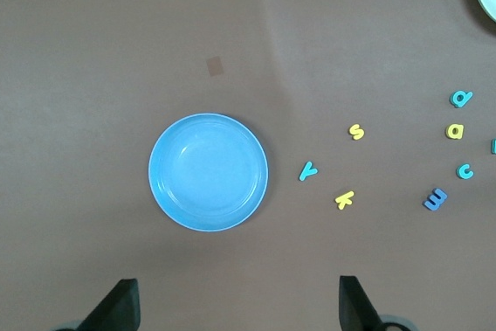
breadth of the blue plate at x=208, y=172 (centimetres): 20.0
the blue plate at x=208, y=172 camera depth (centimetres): 57.8
